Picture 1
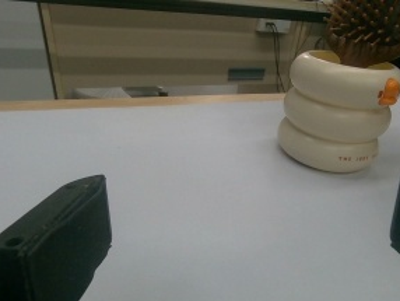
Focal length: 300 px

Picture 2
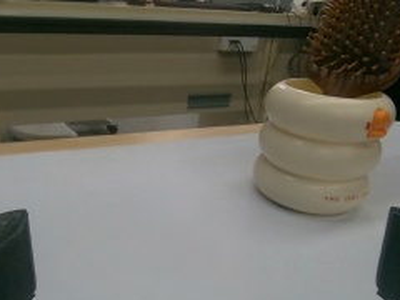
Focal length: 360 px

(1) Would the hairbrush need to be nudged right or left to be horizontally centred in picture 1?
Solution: left
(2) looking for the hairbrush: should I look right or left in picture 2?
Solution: right
